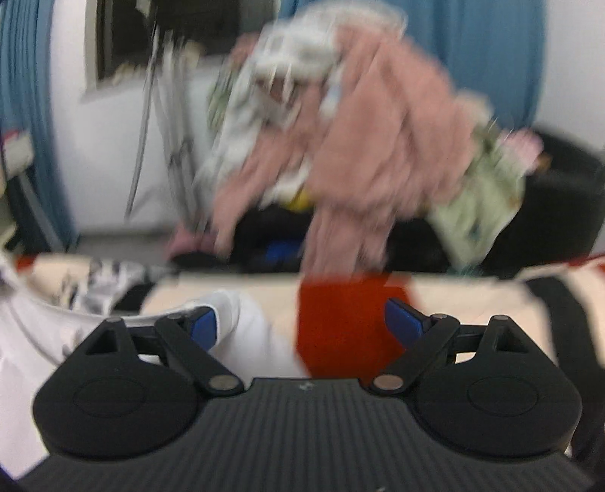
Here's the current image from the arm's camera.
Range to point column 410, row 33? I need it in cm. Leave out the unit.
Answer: 90.8
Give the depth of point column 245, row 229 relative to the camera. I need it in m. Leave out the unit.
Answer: 0.711
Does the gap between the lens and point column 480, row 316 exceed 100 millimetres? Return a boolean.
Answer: True
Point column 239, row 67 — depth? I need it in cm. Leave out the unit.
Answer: 71.5
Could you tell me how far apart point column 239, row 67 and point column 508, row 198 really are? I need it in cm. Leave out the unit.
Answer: 89.3
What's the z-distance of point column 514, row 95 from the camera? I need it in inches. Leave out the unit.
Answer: 41.2
